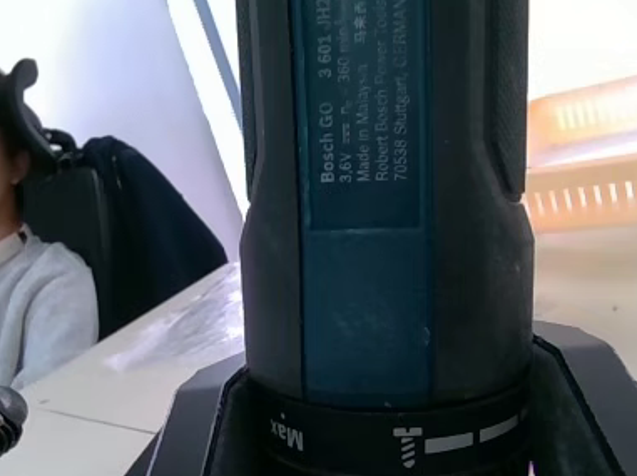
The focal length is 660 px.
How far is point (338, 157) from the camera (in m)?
0.070
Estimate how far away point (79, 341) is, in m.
0.880
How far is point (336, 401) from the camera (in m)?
0.076
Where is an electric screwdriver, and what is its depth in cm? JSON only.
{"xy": [385, 34], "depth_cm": 6.6}
